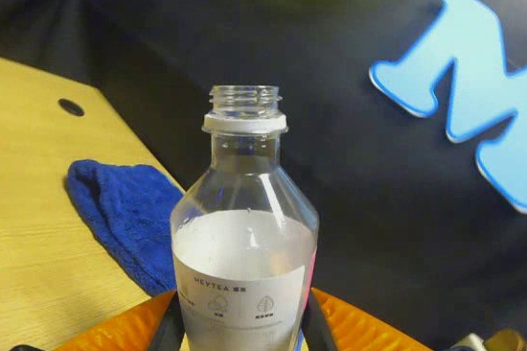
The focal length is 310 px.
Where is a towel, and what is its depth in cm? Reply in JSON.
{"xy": [122, 197], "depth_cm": 35.1}
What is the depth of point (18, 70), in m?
0.56
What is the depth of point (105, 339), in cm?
8.8
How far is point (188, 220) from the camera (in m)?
0.11
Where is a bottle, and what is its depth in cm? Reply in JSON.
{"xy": [245, 222], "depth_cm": 10.2}
